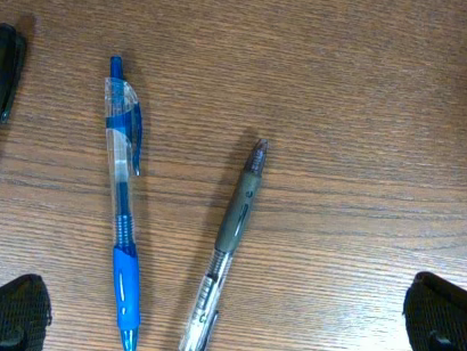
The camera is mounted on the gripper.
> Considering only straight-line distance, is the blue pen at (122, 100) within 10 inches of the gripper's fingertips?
yep
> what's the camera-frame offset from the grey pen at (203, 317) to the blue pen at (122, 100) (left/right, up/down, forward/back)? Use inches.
left 1.4, up 4.1 and back 0.4
